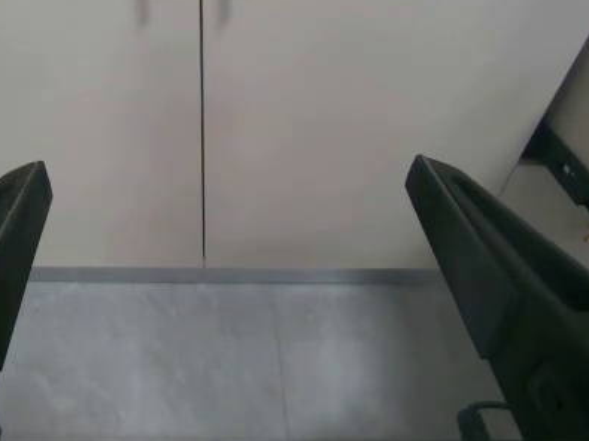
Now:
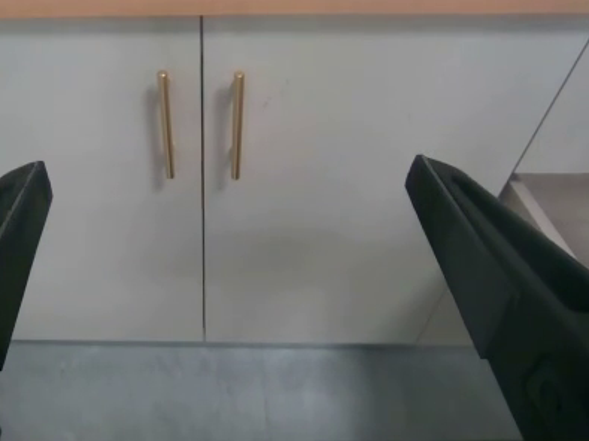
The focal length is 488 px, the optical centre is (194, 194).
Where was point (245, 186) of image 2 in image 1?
[256, 19]
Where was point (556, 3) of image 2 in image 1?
out of view
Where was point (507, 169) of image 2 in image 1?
out of view
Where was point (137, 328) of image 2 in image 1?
[123, 250]
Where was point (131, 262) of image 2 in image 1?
[112, 148]
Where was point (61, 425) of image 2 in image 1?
[32, 369]
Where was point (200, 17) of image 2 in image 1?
out of view
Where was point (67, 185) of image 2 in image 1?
[25, 20]
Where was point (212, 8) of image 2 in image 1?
out of view
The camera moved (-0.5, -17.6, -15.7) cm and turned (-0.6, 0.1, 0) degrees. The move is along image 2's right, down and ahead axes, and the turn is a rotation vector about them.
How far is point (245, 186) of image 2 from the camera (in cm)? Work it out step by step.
Same point in image 1: (256, 19)
Lens distortion: small
Without the rotation = (256, 19) rotated by (0.6, -0.1, 0) degrees = (255, 13)
Shift in y = 13 - 186 = -173 px
Pixels from centre = 13 - 194 = -181 px
Depth = (focal length * move down - pixels from centre * move ahead) / shift = (488 * (-17.6) - (-181) * (-15.7)) / (-173) = (-8588.8 - 2841.7) / (-173) = -11430.5 / (-173) = 66.1 cm
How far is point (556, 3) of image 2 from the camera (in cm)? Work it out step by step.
Same point in image 1: out of view, so can't triangulate
Depth by eye: about 45.9 cm
